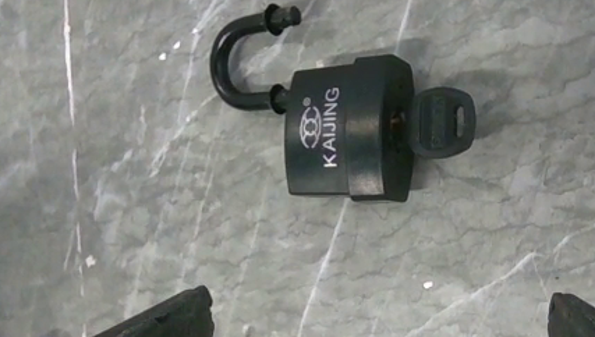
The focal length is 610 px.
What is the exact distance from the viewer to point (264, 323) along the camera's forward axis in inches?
11.48

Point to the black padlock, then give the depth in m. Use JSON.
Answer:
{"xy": [347, 145], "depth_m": 0.235}

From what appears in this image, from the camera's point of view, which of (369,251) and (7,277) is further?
(7,277)

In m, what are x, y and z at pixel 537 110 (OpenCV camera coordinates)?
(0.091, -0.023, 0.223)

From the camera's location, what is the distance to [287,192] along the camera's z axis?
285 mm

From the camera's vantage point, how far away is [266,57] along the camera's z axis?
0.293 m

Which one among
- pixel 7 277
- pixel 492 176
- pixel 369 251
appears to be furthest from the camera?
pixel 7 277

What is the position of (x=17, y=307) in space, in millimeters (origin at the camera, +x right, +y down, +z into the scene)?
(-168, 86, 393)

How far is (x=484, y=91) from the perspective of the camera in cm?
23.5

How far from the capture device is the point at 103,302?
35.2 cm

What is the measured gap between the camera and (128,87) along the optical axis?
341 mm

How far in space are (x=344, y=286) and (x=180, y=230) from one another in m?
0.098

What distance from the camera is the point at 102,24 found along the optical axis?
352 mm

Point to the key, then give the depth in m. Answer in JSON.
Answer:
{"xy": [443, 121], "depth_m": 0.222}

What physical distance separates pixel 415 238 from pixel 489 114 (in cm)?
5.9

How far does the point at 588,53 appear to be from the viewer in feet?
0.699

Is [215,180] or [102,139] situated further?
[102,139]

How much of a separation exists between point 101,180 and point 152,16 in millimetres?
93

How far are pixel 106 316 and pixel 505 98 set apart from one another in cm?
24.7
